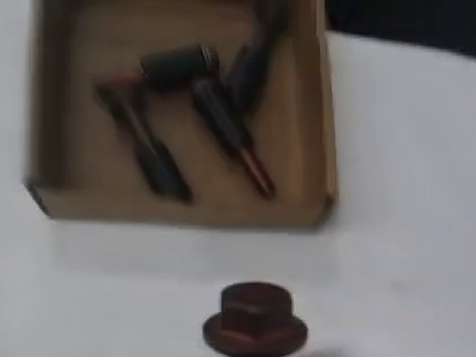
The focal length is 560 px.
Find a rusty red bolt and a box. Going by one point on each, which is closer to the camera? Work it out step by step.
Rusty red bolt: at (254, 323), depth ≈ 10.2 cm
Box: at (182, 210), depth ≈ 29.5 cm
Depths: 10.2 < 29.5
Closer: rusty red bolt
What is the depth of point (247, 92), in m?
0.337
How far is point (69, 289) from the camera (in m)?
0.296
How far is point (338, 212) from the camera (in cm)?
33.3
